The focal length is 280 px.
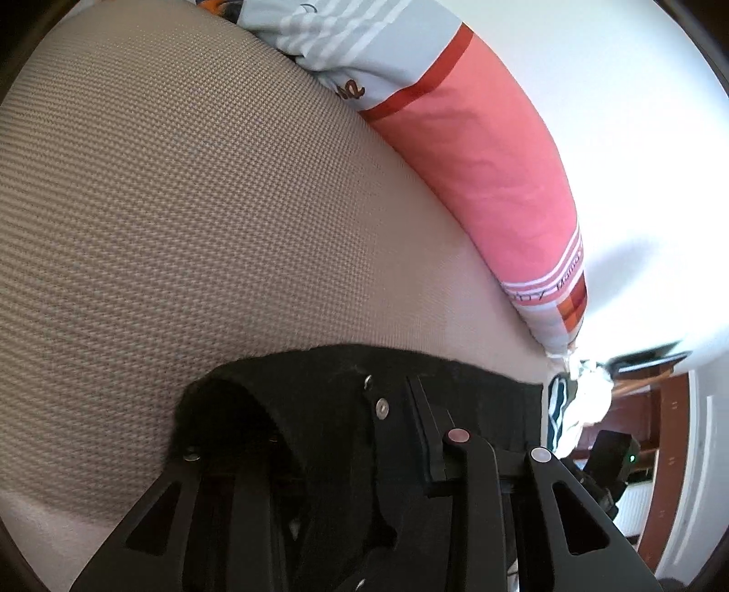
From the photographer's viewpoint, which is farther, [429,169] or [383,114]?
[429,169]

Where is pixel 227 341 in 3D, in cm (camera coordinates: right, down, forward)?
(-5.0, 1.2, 9.1)

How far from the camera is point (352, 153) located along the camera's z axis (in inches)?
6.43

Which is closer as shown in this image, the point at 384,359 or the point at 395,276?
the point at 384,359

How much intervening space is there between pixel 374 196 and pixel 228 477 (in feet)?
0.557

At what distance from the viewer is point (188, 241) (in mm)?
84

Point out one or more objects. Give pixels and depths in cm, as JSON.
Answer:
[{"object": "tan bed", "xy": [182, 205], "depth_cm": 8.3}]

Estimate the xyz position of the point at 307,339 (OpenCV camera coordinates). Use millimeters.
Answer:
(-25, 14, 117)

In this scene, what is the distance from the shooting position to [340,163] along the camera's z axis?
152 mm

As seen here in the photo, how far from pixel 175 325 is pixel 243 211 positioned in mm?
54

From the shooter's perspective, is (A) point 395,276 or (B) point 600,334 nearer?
(A) point 395,276

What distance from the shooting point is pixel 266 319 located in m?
0.104

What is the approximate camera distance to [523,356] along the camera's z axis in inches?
16.56

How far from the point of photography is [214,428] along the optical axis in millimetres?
77

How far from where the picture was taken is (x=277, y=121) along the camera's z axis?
12.0 cm

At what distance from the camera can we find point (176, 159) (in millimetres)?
80

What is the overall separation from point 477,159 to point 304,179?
0.479ft

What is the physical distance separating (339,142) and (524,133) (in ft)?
0.515
